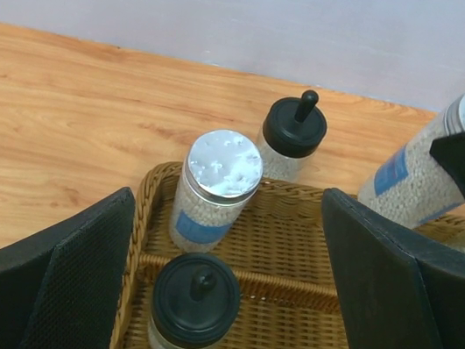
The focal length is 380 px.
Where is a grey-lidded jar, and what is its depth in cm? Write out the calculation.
Pixel: (221, 168)
Endpoints: (180, 176), (243, 207)
Apparent span = √((243 - 180)² + (207 - 176)²) = 70 px
Actual span ≈ 5.2 cm
Distance = focal length × actual span / apparent span = 380 × 5.2 / 70 = 28.2 cm
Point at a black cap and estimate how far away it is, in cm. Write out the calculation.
Pixel: (195, 290)
Endpoints: (152, 301), (239, 301)
Apparent span = 239 - 152 = 87 px
Actual span ≈ 6.0 cm
Distance = focal length × actual span / apparent span = 380 × 6.0 / 87 = 26.2 cm
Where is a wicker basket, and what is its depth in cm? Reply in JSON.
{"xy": [272, 251], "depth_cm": 40.7}
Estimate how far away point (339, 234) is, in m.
0.128
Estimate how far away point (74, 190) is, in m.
0.411
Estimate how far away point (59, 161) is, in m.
0.427
